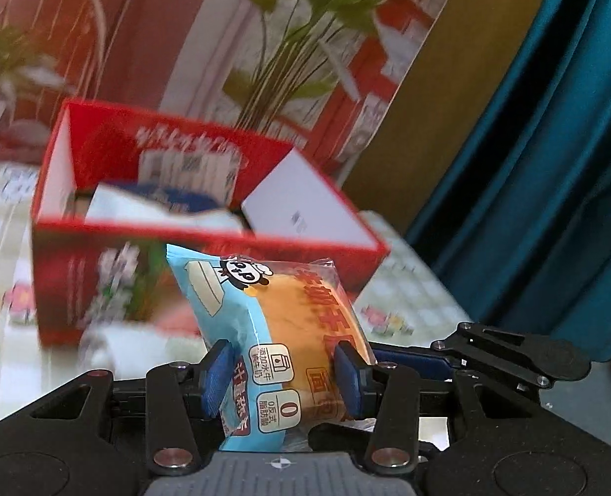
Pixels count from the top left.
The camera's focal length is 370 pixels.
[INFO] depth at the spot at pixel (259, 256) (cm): 26.2
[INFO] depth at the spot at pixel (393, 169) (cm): 77.2
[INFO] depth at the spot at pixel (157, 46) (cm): 43.9
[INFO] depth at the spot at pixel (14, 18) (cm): 30.5
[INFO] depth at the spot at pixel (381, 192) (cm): 80.2
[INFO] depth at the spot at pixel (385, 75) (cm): 59.9
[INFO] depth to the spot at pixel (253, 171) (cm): 46.7
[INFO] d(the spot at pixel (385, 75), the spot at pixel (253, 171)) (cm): 32.4
